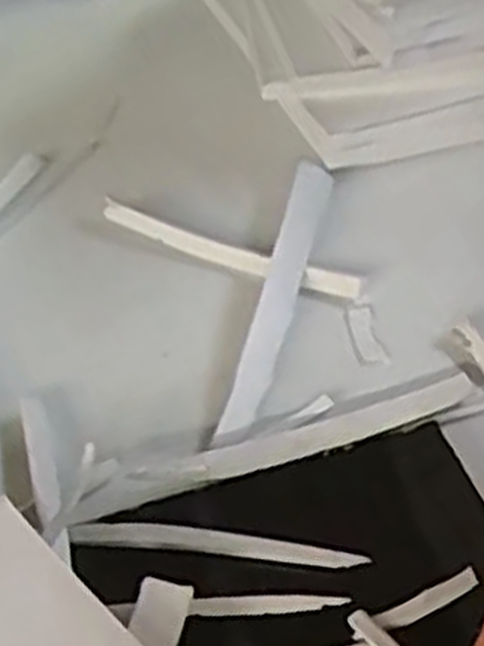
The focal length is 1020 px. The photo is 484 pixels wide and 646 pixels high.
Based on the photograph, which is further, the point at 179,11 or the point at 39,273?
the point at 179,11

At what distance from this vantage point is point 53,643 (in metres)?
0.373

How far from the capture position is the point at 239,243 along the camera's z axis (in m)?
0.601

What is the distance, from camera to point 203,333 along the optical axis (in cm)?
56.2

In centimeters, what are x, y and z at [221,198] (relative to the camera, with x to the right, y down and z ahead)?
(-1.3, -7.7, 64.8)

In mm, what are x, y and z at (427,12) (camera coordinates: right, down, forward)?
(104, -172, 584)

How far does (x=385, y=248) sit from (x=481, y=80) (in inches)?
5.11

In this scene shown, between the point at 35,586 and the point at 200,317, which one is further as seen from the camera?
the point at 200,317

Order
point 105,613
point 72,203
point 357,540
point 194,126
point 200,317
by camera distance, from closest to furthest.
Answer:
1. point 105,613
2. point 357,540
3. point 200,317
4. point 72,203
5. point 194,126

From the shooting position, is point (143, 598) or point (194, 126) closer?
point (143, 598)

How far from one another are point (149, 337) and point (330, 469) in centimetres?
14.2

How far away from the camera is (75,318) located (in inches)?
22.60

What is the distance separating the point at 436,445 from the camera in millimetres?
471

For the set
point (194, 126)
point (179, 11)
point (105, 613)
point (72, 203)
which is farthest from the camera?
point (179, 11)

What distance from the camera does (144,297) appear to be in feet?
1.924

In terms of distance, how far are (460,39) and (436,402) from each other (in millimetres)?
235

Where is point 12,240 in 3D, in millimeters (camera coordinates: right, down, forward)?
(-133, -47, 613)

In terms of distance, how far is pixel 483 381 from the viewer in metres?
0.514

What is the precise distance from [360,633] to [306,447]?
10.2cm

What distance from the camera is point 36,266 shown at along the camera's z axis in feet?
1.977

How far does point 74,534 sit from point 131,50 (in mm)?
455

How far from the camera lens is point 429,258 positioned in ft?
1.921

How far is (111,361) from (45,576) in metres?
0.178
